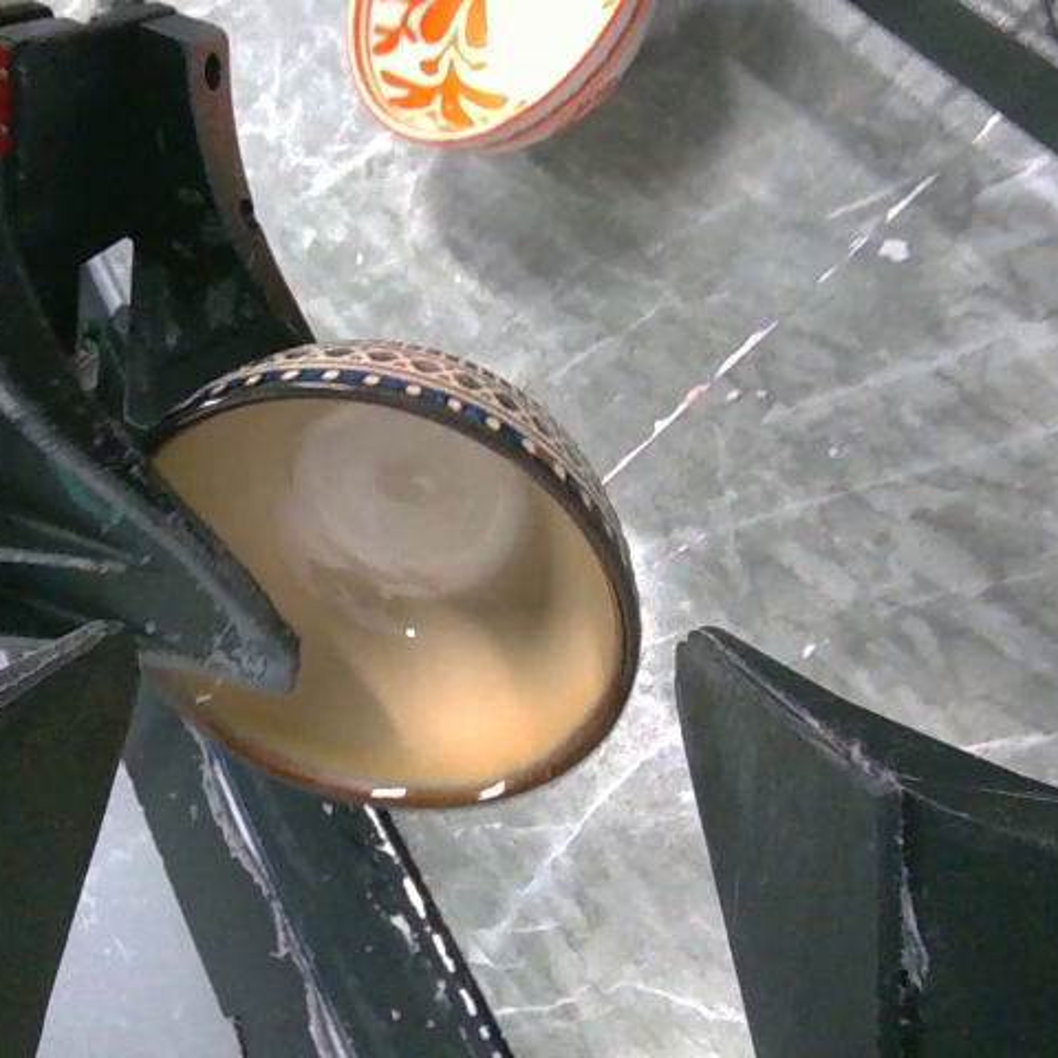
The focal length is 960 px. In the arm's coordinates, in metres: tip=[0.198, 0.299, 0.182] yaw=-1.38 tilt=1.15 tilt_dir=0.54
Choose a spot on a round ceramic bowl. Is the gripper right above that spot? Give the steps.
Round ceramic bowl: at (395, 490)
Going straight down, the gripper lands at: (579, 653)
Error right in the image ≈ -0.029 m
Error up in the image ≈ 0.033 m
Image right, in the arm's axes = (cos(yaw), sin(yaw)) = (cos(-1.38), sin(-1.38)) = (0.190, -0.982)
Image up, in the arm's axes = (-sin(yaw), cos(yaw)) = (0.982, 0.190)
Move = error right × image right + error up × image up = -0.029 × (0.190, -0.982) + 0.033 × (0.982, 0.190) = (0.027, 0.035) m
Goal = tip + move = (0.198, 0.299) + (0.027, 0.035) = (0.225, 0.334) m
Length of the move = √(0.027² + 0.035²) = 0.044 m
Lined up (within 0.02 m)? 0.044 ≥ 0.02, so no
